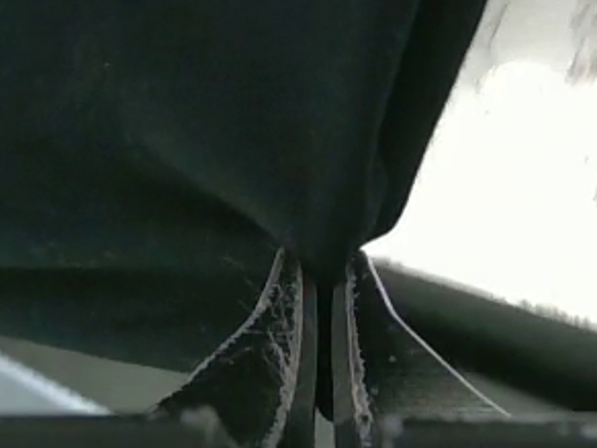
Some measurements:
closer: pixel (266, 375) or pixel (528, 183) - Pixel (266, 375).
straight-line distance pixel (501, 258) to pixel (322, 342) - 17.8 centimetres.
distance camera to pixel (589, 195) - 23.7 centimetres.
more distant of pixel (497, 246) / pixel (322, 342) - Pixel (497, 246).
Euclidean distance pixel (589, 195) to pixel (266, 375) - 17.6 centimetres.
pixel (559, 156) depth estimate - 23.8 centimetres.
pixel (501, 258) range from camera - 26.6 centimetres.
